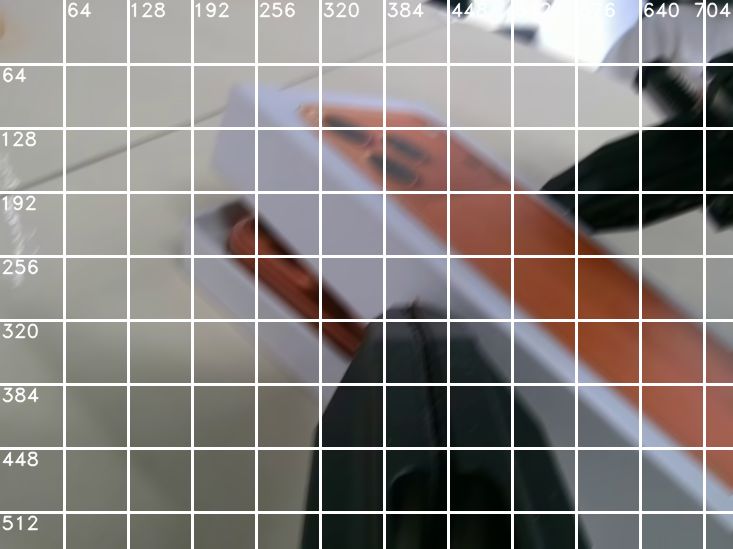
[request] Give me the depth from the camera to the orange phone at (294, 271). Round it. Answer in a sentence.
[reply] The camera is 14 cm from the orange phone at (294, 271).
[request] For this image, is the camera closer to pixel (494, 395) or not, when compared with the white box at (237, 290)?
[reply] yes
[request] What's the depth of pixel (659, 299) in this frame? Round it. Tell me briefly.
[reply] 15 cm, roughly.
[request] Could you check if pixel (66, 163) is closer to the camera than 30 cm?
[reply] yes
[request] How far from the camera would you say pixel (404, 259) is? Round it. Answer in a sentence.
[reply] Pixel (404, 259) sits about 10 cm away.
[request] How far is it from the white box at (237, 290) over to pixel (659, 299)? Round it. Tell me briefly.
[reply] Straight line: 13 cm.
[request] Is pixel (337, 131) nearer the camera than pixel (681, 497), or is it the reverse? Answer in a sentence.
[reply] I'd say pixel (681, 497).
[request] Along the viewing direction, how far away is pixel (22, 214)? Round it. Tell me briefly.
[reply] 17 cm or so.
